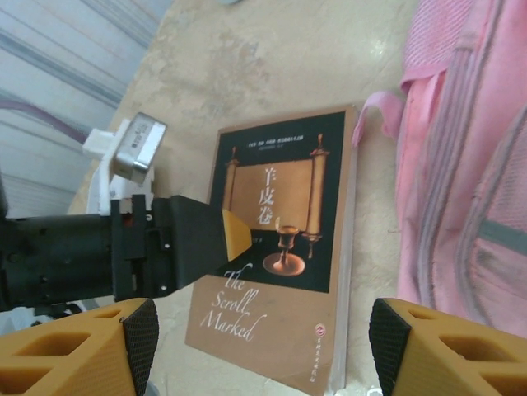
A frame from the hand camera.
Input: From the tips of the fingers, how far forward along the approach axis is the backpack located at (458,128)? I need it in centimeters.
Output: approximately 10.6 cm
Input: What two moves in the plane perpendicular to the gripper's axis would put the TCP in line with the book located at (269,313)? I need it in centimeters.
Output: 0.2 cm to the right, 12.4 cm down
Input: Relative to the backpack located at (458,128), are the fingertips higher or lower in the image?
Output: lower
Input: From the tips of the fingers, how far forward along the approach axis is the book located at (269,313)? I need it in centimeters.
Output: approximately 12.2 cm
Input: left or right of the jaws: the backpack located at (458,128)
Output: right
